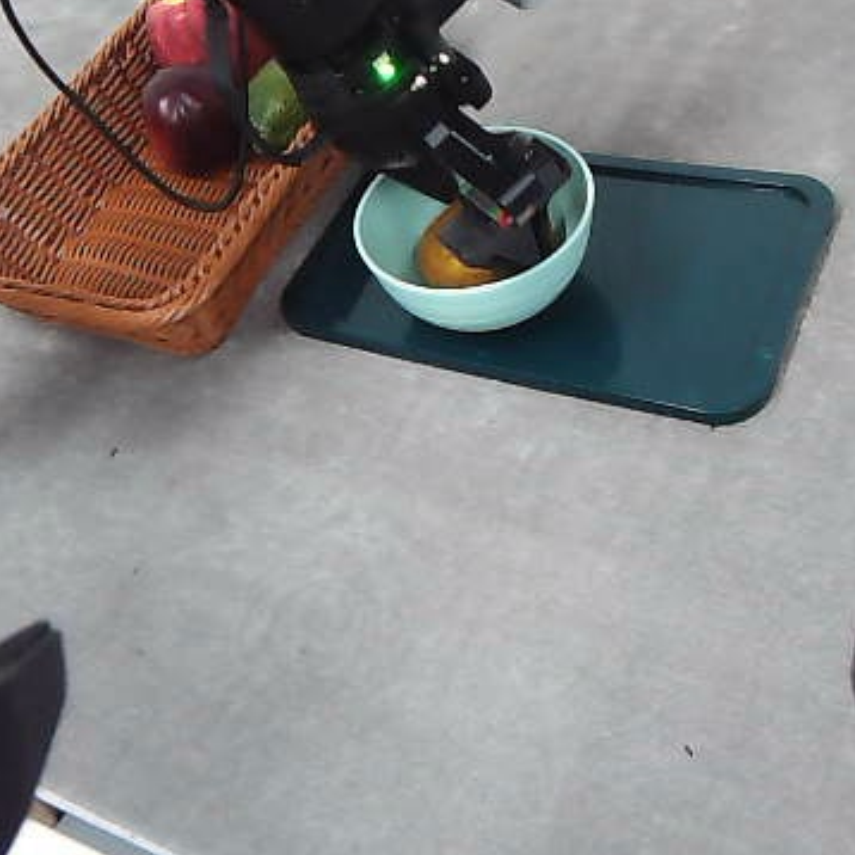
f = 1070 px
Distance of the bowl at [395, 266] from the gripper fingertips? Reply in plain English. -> From the end effector fingertips to the bowl at [395, 266] it is 17 inches.
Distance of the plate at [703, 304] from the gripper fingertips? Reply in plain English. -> From the end effector fingertips to the plate at [703, 304] it is 17 inches.
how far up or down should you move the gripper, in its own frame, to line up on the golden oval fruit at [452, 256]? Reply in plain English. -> The TCP, moving up or down in the gripper frame to center on the golden oval fruit at [452, 256], needs to go 2 inches down.
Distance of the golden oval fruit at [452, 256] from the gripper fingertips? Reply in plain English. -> From the end effector fingertips to the golden oval fruit at [452, 256] it is 17 inches.
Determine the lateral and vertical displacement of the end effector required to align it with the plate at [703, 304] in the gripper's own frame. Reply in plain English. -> To line the gripper up with the plate at [703, 304] in its own frame, it should move 5 inches right and 3 inches down.
